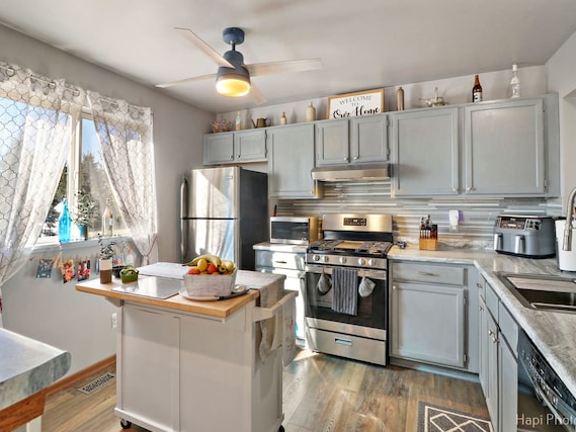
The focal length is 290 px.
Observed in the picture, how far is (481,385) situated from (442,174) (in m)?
1.68

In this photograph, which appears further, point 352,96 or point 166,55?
point 352,96

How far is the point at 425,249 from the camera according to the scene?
259 cm

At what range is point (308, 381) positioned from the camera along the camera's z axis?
7.50 feet

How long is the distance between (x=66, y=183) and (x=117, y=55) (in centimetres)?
111

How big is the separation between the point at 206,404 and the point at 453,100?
311 centimetres

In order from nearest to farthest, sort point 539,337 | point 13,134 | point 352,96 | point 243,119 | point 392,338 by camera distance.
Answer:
point 539,337 → point 13,134 → point 392,338 → point 352,96 → point 243,119

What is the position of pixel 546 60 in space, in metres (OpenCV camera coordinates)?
(2.13, -1.29, 2.32)

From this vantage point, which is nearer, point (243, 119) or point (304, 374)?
point (304, 374)

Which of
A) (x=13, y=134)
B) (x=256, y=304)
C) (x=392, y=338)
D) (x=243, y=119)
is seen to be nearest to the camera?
(x=256, y=304)

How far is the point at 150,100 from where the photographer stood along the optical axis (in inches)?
120

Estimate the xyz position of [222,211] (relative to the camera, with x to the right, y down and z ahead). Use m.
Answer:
(-0.66, -0.04, 3.04)

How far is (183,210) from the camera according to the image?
3240 mm

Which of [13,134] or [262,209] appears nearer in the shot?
[13,134]

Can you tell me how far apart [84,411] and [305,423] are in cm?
146

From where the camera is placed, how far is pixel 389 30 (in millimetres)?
1999

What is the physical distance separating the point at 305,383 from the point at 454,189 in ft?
6.62

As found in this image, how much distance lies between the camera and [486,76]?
8.49 ft

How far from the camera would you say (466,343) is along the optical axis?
2222mm

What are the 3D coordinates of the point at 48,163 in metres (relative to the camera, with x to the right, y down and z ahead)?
(-1.72, -0.38, 2.20)

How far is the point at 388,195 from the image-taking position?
2.98 metres

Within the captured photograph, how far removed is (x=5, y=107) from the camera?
2017 millimetres

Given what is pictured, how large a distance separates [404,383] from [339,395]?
539mm
